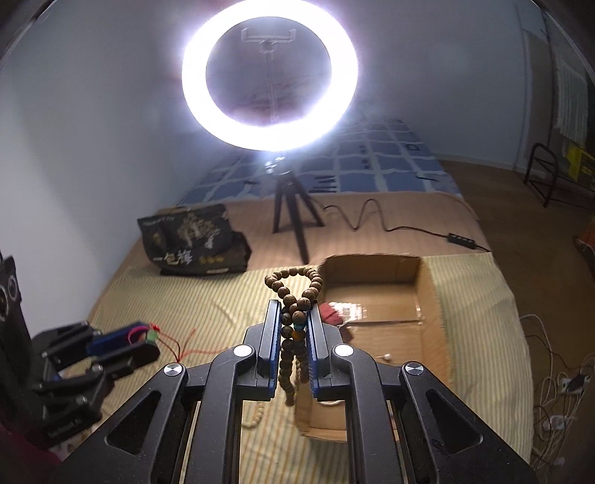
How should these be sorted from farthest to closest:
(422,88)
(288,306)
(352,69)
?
(422,88), (352,69), (288,306)

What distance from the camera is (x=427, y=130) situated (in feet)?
4.223

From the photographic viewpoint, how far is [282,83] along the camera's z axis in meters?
0.281

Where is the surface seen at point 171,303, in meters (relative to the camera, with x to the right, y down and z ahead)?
(-0.254, 0.119, 0.422)

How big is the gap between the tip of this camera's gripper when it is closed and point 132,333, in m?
0.122

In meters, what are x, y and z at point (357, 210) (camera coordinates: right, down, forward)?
(0.160, -0.091, 0.545)

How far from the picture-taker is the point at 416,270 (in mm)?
336

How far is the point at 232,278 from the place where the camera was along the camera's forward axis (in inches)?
17.70

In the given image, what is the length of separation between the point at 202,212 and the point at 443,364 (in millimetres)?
444

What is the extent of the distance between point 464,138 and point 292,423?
6.355 ft

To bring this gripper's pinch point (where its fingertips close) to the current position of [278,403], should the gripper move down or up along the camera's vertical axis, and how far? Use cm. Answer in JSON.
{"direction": "down", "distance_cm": 17.7}

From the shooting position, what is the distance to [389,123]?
3.835ft

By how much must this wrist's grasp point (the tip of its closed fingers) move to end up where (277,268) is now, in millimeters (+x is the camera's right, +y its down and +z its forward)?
(-30, 4, 315)

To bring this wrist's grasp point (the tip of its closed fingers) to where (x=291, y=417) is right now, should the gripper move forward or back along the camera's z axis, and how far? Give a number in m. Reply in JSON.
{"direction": "forward", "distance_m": 0.113}

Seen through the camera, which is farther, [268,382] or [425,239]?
[425,239]

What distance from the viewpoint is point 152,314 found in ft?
1.337

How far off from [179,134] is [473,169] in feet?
6.230

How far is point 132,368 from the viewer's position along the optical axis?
4.05 inches

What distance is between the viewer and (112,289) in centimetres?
47.4

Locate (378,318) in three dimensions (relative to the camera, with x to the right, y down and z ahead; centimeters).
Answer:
(13.1, 10.9, 32.4)

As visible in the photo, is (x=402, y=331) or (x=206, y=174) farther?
(x=206, y=174)

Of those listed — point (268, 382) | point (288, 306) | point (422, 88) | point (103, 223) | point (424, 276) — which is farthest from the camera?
point (422, 88)

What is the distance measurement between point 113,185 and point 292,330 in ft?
2.392

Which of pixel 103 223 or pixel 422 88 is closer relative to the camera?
pixel 103 223

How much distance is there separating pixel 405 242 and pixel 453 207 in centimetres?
22.0

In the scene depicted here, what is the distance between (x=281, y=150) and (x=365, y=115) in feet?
2.787

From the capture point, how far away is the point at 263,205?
643 millimetres
